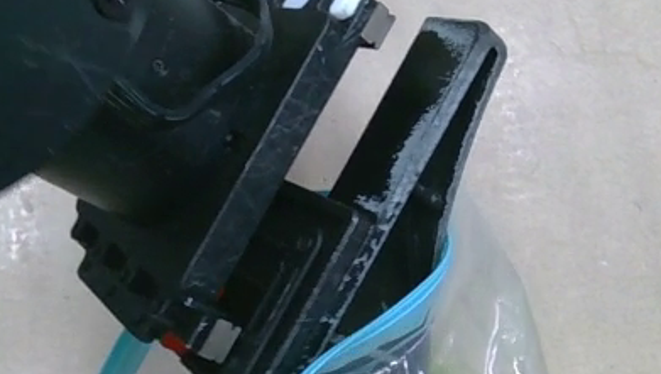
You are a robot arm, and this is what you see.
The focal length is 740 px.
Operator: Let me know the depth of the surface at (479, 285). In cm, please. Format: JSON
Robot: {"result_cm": 29.4}
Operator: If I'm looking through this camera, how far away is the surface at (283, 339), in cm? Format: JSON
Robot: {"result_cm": 15.4}
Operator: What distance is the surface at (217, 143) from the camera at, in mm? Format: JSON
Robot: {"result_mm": 162}
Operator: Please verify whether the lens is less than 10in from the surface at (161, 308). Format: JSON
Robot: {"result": true}
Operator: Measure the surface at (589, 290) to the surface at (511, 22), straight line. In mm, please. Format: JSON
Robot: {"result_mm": 119}
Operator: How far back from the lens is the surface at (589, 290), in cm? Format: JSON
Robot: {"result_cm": 29.9}
